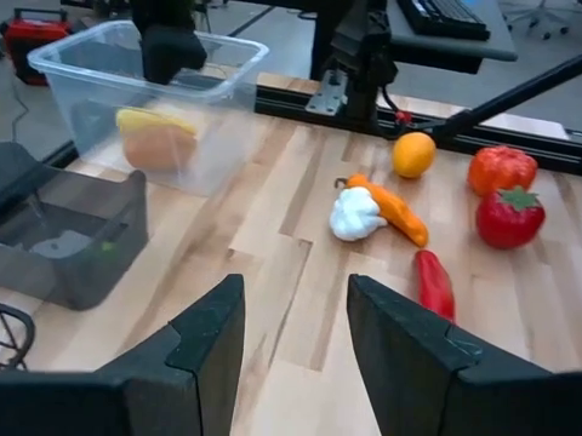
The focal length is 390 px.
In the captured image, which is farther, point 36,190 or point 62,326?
point 36,190

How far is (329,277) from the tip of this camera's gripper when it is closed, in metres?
0.318

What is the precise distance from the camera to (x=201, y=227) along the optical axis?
1.518ft

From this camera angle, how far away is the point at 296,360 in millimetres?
346

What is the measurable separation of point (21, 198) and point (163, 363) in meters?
0.506

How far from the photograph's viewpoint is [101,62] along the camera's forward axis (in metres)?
0.543

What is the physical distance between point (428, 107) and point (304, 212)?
0.387 m

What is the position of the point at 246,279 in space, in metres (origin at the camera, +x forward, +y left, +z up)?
(0.410, 0.047, -0.064)

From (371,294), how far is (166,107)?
15.36 inches

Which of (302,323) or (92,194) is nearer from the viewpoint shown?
(302,323)

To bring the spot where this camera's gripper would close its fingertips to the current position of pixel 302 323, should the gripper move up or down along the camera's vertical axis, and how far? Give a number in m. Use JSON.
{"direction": "down", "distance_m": 0.081}

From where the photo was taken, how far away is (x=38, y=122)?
224.6 cm

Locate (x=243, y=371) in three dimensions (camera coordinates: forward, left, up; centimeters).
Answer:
(33.3, 4.2, -13.2)

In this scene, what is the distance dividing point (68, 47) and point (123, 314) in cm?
36.0

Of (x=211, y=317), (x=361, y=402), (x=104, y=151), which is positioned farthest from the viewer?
(x=104, y=151)

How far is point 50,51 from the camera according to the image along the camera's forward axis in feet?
1.502

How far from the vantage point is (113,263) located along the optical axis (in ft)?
1.203

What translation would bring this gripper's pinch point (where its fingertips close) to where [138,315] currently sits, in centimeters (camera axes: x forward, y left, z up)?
(25.3, 14.7, -7.3)

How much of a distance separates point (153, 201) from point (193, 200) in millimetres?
51

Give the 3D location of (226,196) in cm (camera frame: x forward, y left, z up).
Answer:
(50.9, 8.6, 2.8)

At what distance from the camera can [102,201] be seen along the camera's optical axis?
437 millimetres

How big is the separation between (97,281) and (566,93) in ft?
11.596

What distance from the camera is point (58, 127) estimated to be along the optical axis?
2226 mm

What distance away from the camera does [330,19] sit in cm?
88.8

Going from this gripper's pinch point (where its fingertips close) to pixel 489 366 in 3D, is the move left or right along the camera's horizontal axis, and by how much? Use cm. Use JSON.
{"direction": "right", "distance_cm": 2.8}

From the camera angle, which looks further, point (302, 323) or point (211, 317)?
point (302, 323)

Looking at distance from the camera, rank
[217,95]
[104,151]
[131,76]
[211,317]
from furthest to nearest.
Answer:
[131,76] → [104,151] → [217,95] → [211,317]
